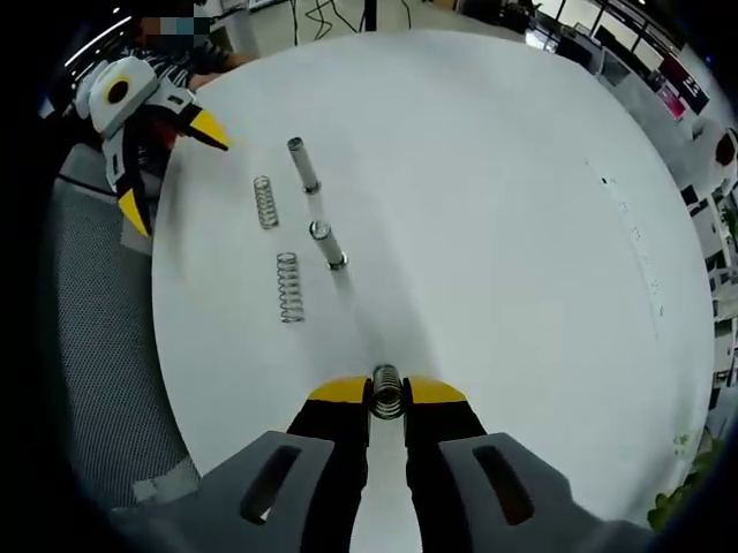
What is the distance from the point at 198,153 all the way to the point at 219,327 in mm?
237

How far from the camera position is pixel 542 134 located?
23.6 cm

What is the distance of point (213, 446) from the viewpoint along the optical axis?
0.449ft

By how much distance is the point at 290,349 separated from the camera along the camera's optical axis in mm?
165

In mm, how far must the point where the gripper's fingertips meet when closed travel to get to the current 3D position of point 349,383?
30

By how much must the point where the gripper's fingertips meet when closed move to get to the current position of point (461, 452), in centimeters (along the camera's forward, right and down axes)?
(-7.7, 1.8, -1.4)

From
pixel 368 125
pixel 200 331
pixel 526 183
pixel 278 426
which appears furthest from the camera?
pixel 368 125

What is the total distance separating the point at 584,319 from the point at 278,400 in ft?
0.896

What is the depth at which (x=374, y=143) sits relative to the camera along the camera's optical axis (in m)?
0.220

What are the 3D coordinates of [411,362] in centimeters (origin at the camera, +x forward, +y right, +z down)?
(16.2, 2.3, 6.2)

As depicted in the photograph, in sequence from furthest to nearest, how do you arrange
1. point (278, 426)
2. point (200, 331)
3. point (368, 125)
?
point (368, 125)
point (200, 331)
point (278, 426)

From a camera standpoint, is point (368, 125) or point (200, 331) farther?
point (368, 125)

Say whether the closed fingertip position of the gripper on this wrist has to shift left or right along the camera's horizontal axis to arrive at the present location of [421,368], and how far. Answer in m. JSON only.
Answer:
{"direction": "right", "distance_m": 0.026}

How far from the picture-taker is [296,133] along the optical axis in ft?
0.748

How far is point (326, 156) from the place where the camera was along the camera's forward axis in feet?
0.708

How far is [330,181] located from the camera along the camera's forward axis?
20.6 cm

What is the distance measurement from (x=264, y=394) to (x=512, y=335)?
196 millimetres

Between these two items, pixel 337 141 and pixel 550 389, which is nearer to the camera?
pixel 550 389

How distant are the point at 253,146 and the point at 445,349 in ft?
0.924

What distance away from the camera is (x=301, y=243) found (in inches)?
7.43

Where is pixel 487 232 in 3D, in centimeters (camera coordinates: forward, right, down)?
(19.1, 9.2, -3.5)

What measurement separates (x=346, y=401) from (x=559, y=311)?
7.57 inches

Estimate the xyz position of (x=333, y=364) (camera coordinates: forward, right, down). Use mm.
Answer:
(162, -31, 65)

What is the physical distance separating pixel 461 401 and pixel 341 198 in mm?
176

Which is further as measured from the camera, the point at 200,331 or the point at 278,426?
the point at 200,331

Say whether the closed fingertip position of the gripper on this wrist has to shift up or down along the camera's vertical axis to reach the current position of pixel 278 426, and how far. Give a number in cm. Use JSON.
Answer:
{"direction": "down", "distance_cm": 5.5}

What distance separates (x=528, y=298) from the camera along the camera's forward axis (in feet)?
0.570
